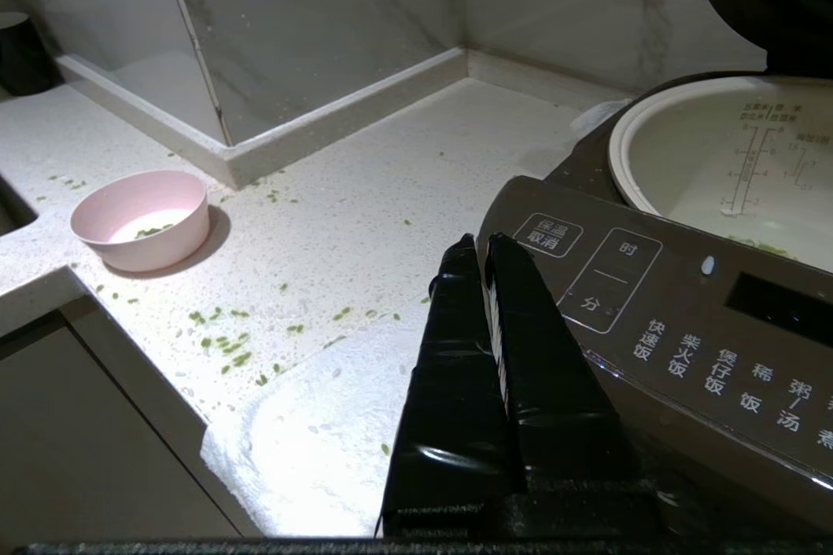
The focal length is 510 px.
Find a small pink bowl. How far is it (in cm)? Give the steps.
Location: (152, 200)
Opposite edges: (76, 235), (207, 209)
Span in the image = √((207 - 76)² + (235 - 209)²) = 134 px
Actual span ≈ 12.6 cm
Distance from the camera = focal length × actual span / span in the image = 510 × 12.6 / 134 = 48.0 cm
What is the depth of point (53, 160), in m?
0.632
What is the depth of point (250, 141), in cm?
57.3
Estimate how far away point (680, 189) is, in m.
0.382
